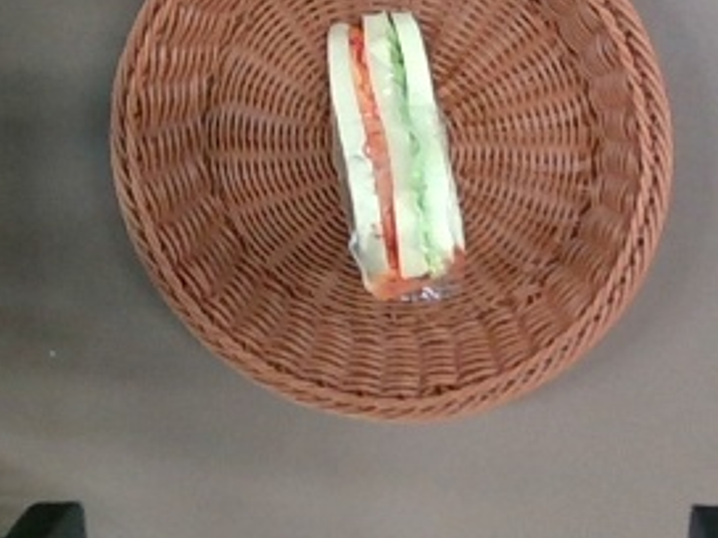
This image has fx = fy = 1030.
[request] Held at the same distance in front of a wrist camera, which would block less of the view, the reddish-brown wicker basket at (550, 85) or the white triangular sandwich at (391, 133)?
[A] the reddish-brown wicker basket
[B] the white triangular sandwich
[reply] [B]
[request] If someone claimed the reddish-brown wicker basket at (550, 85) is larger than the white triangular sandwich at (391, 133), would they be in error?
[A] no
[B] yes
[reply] [A]
